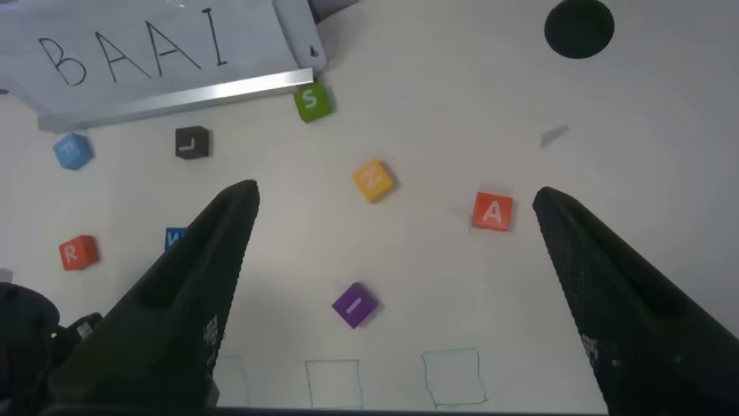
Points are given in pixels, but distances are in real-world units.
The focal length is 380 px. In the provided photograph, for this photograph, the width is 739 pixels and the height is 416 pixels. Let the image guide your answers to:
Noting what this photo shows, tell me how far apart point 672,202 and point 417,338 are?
24.7 centimetres

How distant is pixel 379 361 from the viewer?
1.132 ft

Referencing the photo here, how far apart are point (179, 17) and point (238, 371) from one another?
0.333m

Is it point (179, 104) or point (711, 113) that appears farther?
point (179, 104)

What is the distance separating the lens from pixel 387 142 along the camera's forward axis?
14.32 inches

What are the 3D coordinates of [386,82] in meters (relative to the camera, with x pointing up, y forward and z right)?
(0.128, 0.370, 0.019)

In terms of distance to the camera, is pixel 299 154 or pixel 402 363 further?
pixel 299 154

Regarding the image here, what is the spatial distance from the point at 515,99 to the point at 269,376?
0.351m

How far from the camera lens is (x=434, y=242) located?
0.347m

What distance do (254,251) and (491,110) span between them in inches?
10.53

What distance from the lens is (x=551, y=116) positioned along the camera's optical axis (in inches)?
13.32

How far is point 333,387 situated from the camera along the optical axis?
0.350 meters

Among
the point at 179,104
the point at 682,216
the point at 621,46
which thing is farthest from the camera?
the point at 179,104

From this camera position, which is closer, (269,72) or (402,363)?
(402,363)

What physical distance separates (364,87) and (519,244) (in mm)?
210

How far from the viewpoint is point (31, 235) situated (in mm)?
433

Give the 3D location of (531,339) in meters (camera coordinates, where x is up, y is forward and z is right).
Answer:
(-0.110, 0.323, 0.143)

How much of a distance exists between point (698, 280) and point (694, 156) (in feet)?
0.339

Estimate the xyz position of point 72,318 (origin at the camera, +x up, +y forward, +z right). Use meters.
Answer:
(-0.118, 0.412, -0.328)

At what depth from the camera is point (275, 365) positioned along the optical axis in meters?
0.363

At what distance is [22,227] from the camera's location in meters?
0.437

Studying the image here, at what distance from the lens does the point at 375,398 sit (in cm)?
34.3

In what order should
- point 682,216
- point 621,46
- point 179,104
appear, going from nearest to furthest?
1. point 682,216
2. point 621,46
3. point 179,104
